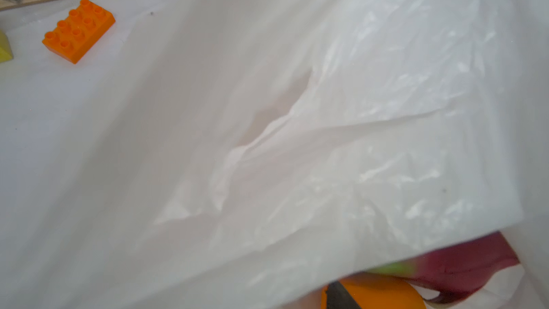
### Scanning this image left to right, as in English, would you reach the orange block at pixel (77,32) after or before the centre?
before

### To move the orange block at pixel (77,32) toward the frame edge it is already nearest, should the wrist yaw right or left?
right

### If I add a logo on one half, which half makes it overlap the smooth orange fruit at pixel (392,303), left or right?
right

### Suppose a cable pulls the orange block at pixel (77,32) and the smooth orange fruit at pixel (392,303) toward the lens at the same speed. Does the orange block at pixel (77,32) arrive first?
no

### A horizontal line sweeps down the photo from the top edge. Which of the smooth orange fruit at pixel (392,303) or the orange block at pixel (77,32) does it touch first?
the orange block

